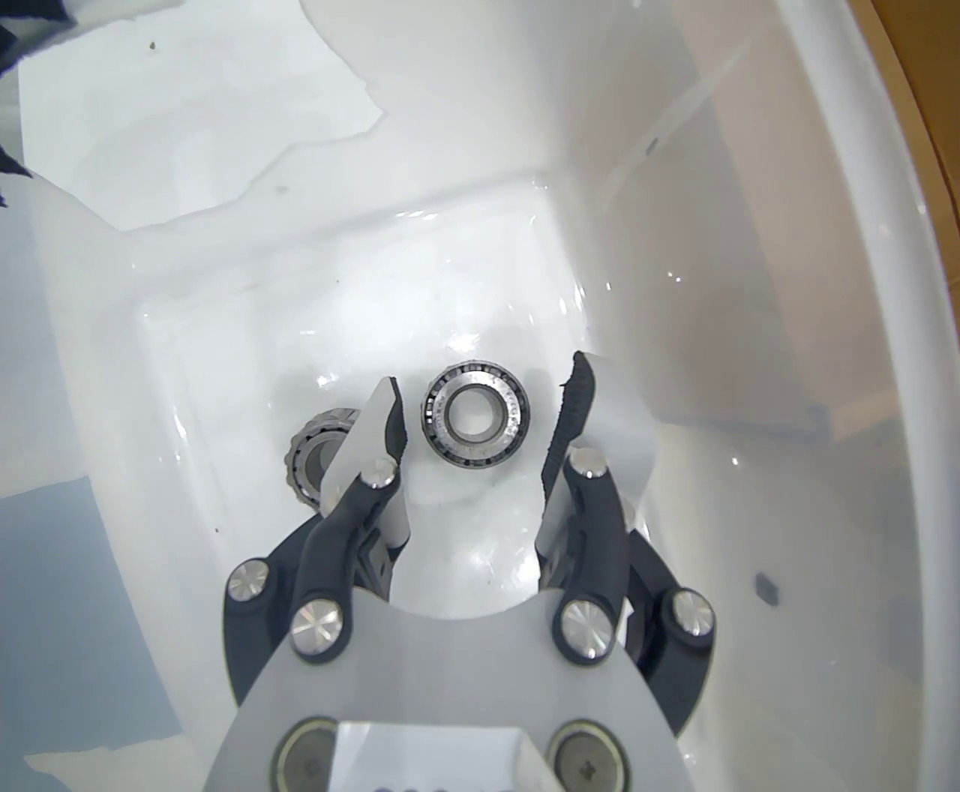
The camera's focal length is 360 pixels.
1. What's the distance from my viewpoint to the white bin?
55 millimeters
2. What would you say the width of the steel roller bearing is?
38 millimeters
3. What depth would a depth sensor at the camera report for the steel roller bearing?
139 millimeters
